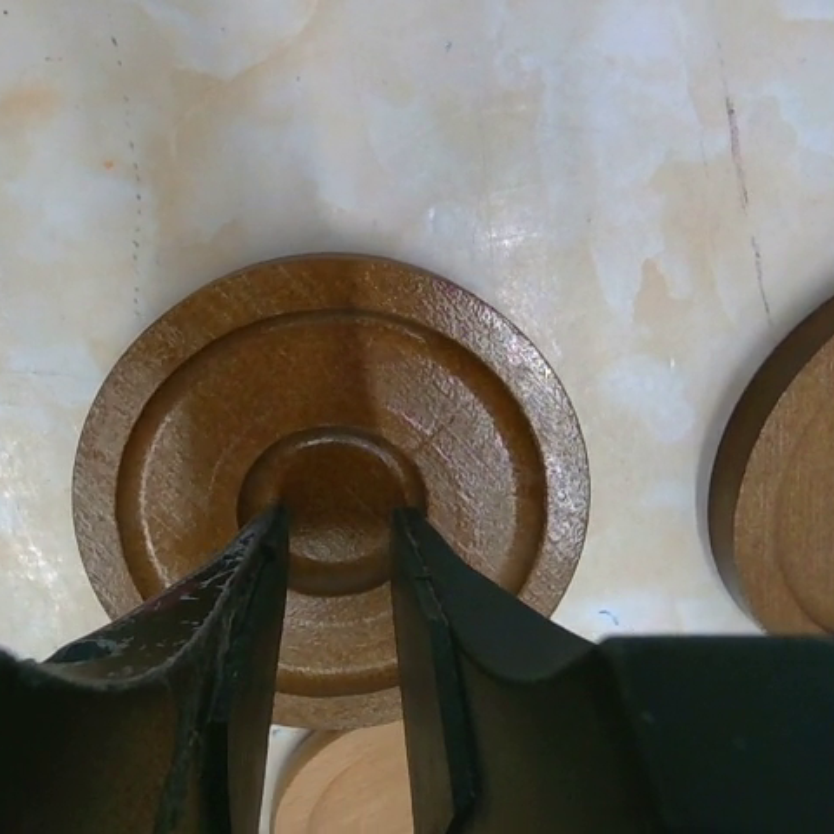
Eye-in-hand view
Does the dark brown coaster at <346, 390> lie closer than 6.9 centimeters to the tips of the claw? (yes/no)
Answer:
Yes
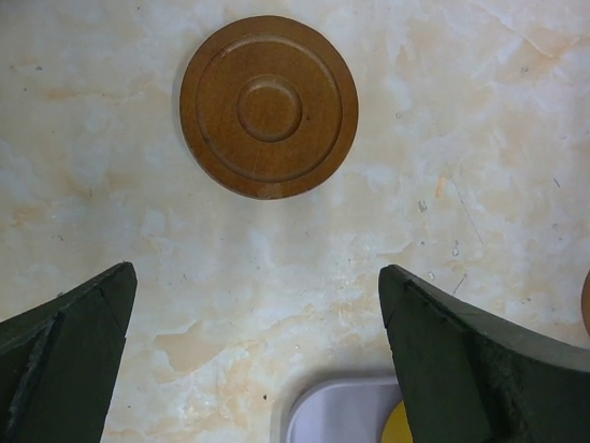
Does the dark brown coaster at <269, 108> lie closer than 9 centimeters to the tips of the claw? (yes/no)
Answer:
No
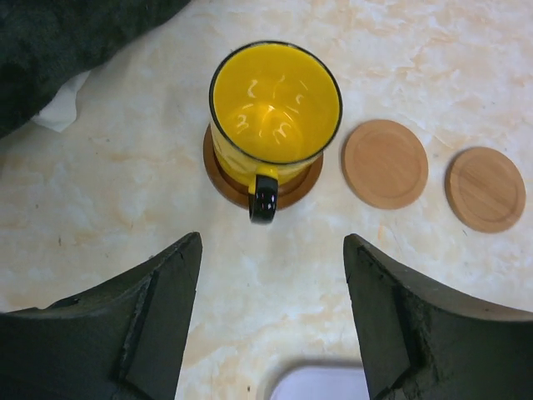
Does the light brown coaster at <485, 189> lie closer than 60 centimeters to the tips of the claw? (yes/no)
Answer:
Yes
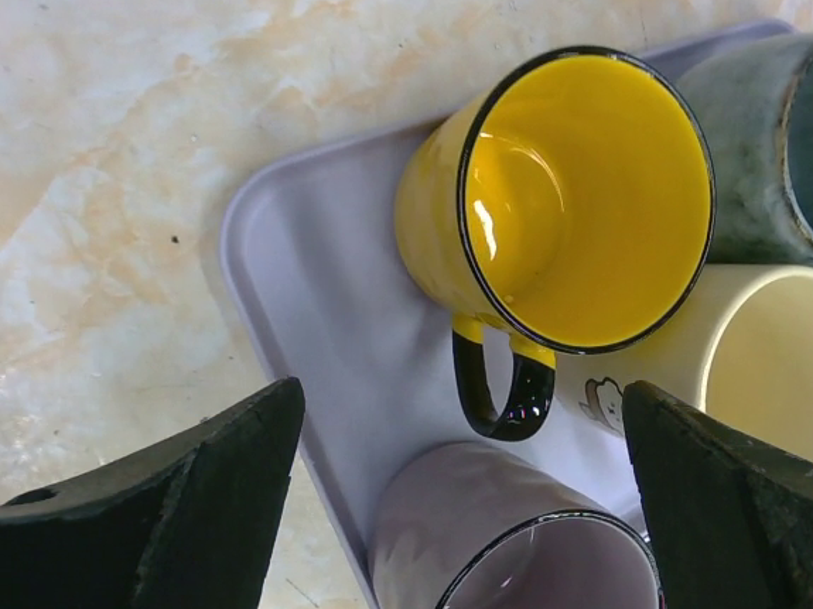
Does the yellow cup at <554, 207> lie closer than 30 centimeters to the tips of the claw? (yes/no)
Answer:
Yes
